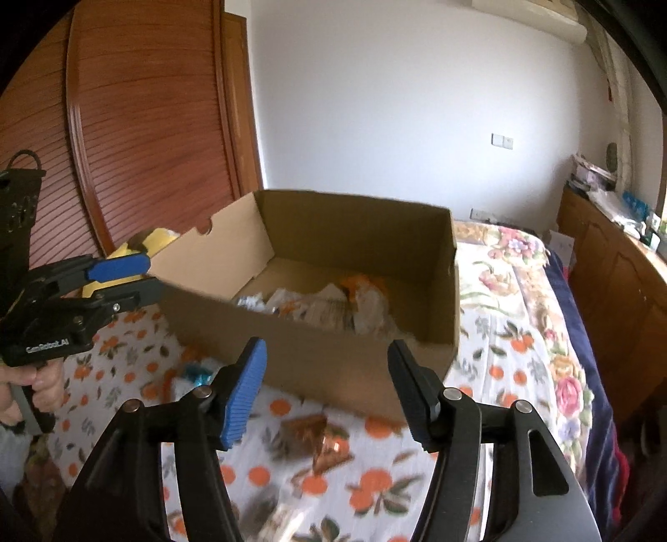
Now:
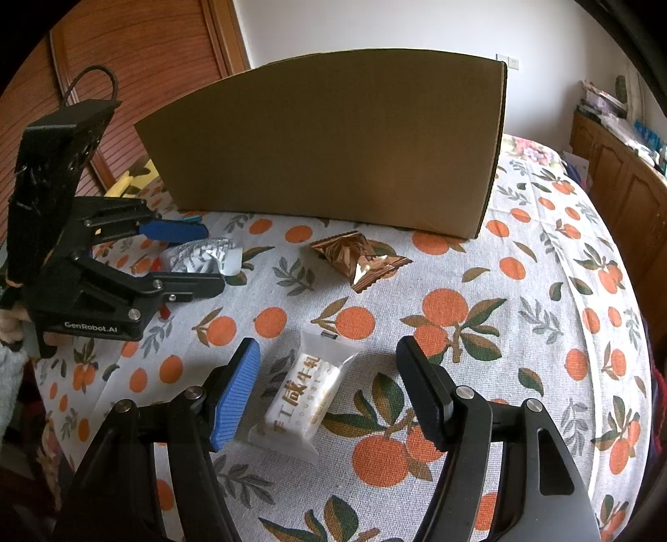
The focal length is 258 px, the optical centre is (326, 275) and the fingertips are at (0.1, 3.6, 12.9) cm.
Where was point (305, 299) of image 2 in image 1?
[283, 465]
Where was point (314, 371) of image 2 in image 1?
[286, 516]
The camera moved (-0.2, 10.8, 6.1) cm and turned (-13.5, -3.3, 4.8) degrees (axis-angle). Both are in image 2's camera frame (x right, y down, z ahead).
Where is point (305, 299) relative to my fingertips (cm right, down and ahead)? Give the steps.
In image 1: (283, 465)
Lens distortion: too large to triangulate
Depth ~ 15.2 cm
Right of the camera = (x - centre x) * depth / focal length = (305 - 326) * 15.2 / 258 = -1.2 cm
Down from the camera = (y - centre y) * depth / focal length = (299 - 275) * 15.2 / 258 = 1.4 cm
From the fingertips = (right, down, depth) - fingertips = (-1.2, 1.4, 15.2) - (0.1, 3.6, 12.9) = (-1.3, -2.2, 2.3) cm
Is that point where the fingertips would close? no
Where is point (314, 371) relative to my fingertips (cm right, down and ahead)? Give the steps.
In image 1: (286, 516)
Lens distortion: too large to triangulate
Depth ~ 10.8 cm
Right of the camera ~ -0.5 cm
Down from the camera ~ 4.2 cm
From the fingertips = (right, down, depth) - fingertips = (-0.5, 4.2, 10.8) - (0.1, 3.6, 12.9) = (-0.6, 0.6, -2.1) cm
Is that point where the fingertips would close? yes
